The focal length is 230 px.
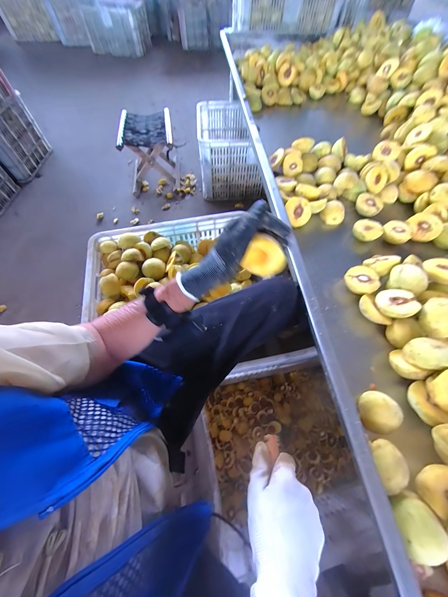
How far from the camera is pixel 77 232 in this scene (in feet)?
4.214

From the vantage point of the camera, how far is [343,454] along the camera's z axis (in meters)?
0.650

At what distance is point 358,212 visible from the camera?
589 mm

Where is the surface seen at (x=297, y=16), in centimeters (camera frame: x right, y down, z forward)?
(36.9, -140.9, 112.6)

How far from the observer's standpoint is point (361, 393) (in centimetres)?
38.4

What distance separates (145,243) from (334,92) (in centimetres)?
99.9

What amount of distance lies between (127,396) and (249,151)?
105.4 centimetres

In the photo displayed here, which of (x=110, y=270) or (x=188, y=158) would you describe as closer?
(x=110, y=270)

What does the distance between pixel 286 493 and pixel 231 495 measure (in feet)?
1.483

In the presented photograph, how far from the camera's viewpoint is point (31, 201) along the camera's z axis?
1.163m

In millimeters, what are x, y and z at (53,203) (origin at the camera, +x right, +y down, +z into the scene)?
(-932, -521, 1235)

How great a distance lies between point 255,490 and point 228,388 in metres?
0.434

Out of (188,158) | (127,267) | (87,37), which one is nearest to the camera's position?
(127,267)

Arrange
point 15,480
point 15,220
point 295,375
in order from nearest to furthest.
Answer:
point 15,480, point 295,375, point 15,220

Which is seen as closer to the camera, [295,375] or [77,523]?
[77,523]

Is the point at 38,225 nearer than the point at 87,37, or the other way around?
the point at 38,225

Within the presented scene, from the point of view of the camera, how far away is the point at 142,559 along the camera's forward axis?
0.215 metres

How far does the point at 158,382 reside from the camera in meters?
0.383

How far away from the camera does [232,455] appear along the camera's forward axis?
0.589 m

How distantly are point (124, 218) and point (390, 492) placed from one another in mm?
1248

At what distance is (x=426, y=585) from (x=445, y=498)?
0.110m

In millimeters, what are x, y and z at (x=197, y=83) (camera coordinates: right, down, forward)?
(-188, -1540, 1615)

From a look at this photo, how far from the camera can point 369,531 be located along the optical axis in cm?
39.9
